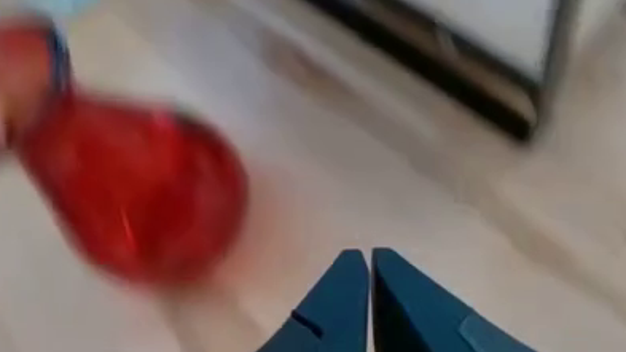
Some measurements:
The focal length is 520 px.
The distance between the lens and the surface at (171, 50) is 256mm.
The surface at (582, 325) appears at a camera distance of 163mm.
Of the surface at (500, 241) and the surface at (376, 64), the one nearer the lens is the surface at (500, 241).
